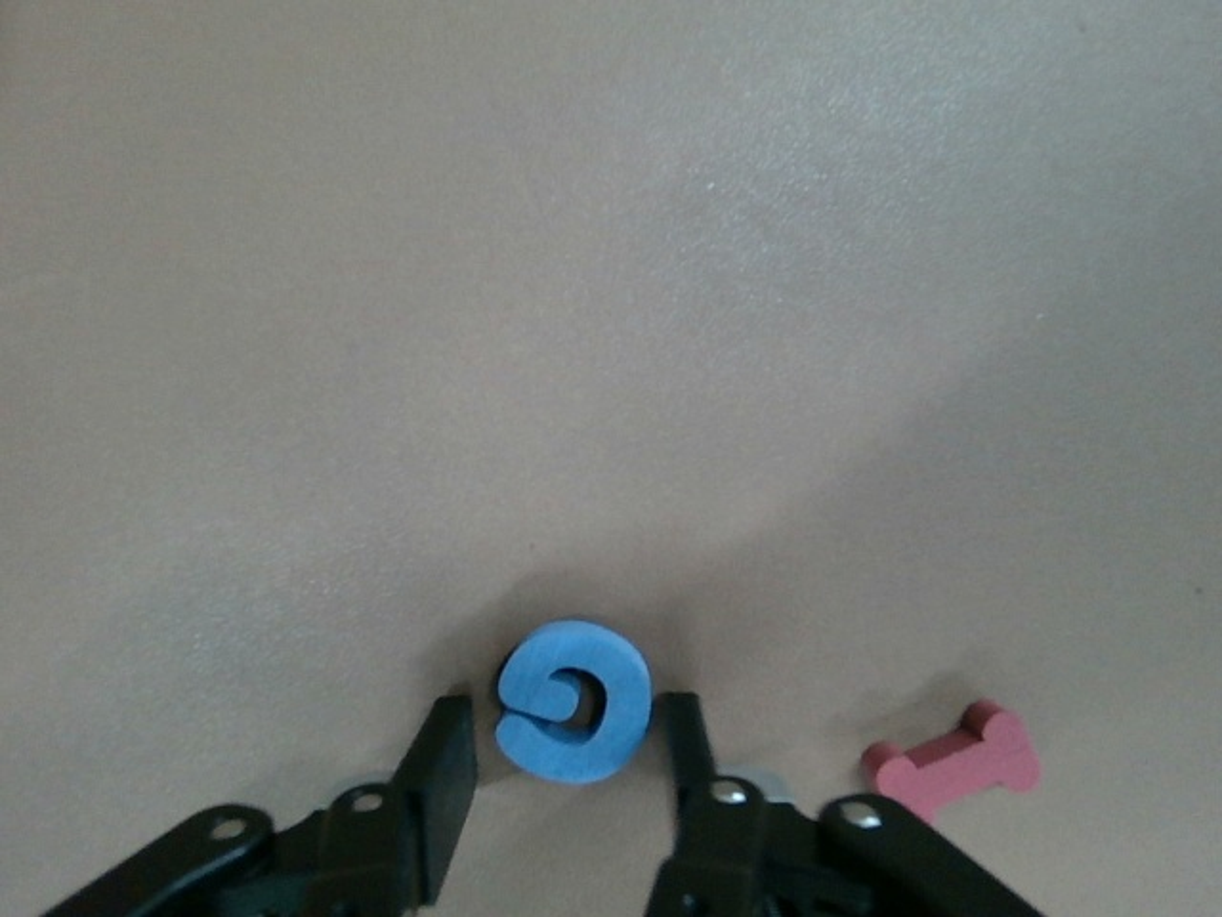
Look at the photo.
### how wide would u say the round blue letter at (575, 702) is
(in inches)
About 1.2 inches.

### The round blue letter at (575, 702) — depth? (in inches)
About 5.9 inches.

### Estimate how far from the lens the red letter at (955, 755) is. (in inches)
About 5.9 inches.

